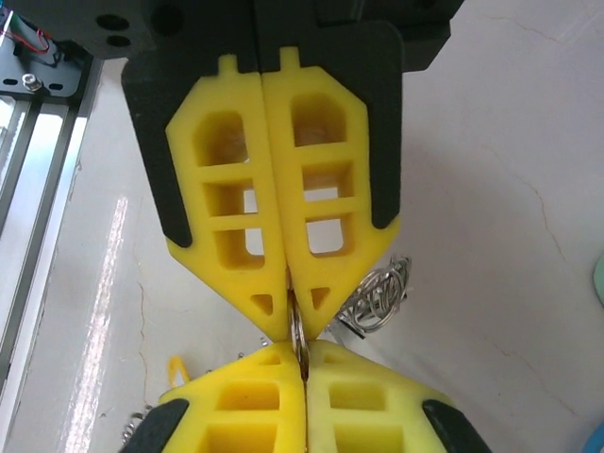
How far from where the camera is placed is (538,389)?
284mm

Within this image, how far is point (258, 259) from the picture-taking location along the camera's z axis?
0.288 ft

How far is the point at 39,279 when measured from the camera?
26.2 cm

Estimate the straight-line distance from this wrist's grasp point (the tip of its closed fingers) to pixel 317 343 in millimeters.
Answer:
10

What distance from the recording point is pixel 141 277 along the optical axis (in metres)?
0.271

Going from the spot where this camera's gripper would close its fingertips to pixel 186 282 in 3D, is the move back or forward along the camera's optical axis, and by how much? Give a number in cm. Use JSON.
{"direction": "forward", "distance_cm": 18.0}

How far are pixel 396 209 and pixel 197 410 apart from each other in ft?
0.176

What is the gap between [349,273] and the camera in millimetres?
83

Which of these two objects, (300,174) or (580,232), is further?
(580,232)

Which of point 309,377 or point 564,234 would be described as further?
point 564,234

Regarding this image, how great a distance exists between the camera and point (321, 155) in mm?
74

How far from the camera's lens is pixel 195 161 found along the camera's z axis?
0.075 meters

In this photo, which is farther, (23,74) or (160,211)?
(23,74)

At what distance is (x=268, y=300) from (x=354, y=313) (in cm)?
20.6

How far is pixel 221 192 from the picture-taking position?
83 millimetres

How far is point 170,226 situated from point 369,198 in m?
0.043

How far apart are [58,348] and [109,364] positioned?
3.6 cm

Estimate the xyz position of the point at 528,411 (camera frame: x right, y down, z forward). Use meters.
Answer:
(0.173, 0.140, 0.278)

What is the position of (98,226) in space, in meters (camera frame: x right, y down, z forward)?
(-0.153, 0.000, 0.279)

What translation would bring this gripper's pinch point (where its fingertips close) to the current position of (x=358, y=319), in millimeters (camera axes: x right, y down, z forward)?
(43, 37, 189)

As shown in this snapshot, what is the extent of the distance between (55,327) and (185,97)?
0.251 meters

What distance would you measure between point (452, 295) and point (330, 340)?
0.108 metres

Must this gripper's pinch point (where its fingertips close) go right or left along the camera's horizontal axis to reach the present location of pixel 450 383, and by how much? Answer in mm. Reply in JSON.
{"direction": "right", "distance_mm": 112}

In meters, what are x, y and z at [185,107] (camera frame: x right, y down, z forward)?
(-0.022, -0.023, 0.072)

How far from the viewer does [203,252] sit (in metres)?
0.082

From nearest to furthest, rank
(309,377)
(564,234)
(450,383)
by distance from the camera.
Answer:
(309,377)
(450,383)
(564,234)

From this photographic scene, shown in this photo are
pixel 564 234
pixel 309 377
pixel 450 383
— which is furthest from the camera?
pixel 564 234
